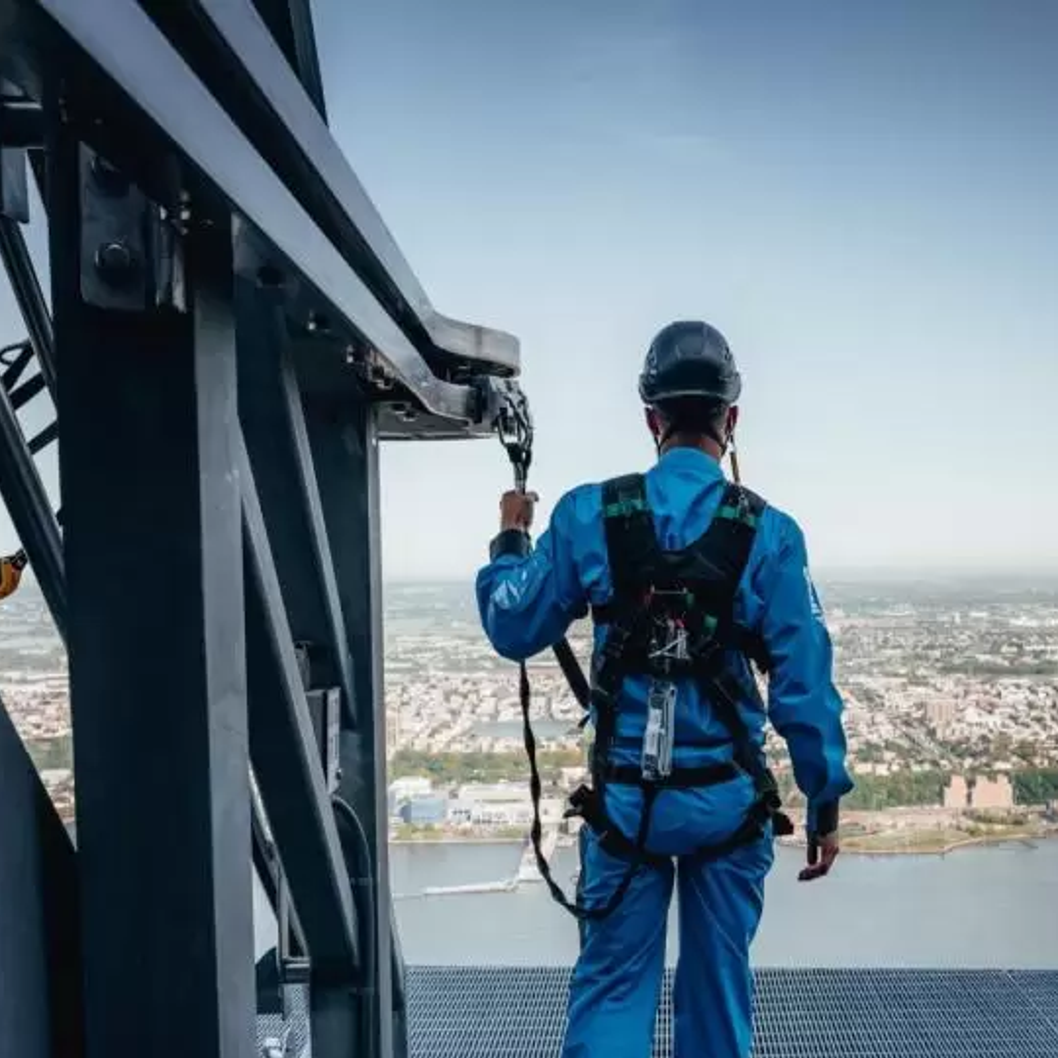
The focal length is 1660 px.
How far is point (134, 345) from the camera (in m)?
1.871
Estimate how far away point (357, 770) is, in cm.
299.3
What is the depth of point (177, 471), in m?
1.891
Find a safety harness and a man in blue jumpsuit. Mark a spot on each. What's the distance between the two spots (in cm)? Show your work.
Safety harness: pixel (667, 655), depth: about 313.0 cm
Man in blue jumpsuit: pixel (671, 816), depth: about 316.1 cm
Difference across the image: about 30.5 cm
Depth difference = 316.1 - 313.0 = 3.1 cm
Total distance = sqrt(difference across the image^2 + depth difference^2) = sqrt(30.5^2 + 3.1^2) = 30.7 cm
